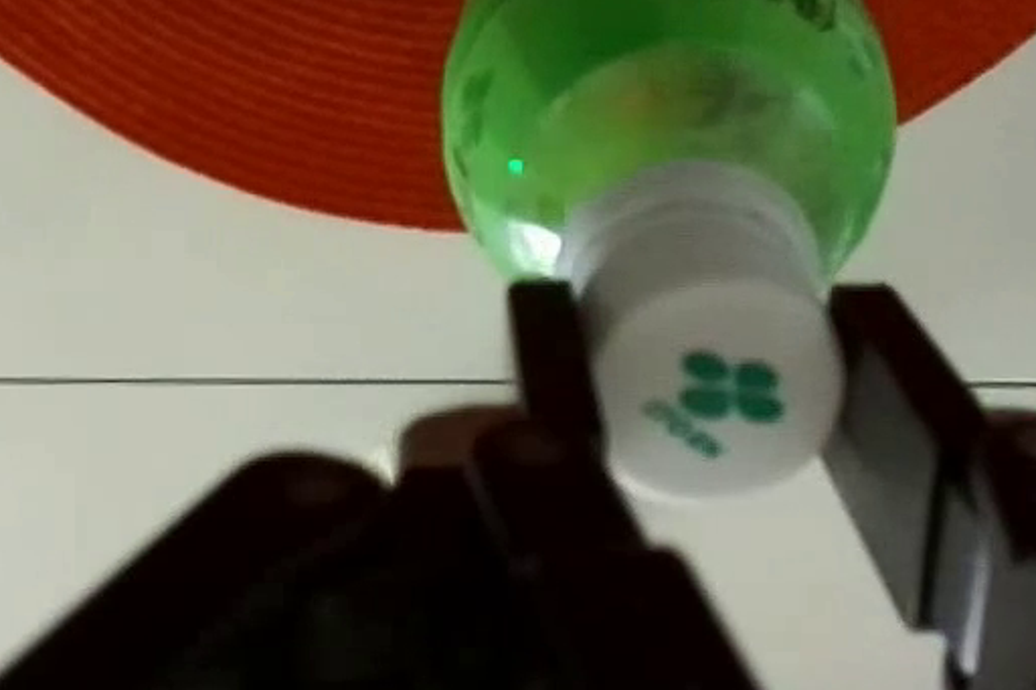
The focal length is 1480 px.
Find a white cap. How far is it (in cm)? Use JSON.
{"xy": [691, 257], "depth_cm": 16.7}
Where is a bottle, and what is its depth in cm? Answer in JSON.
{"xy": [662, 71], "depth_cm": 19.8}
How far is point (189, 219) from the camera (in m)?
0.41
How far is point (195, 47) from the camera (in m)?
0.38
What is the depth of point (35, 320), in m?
0.43
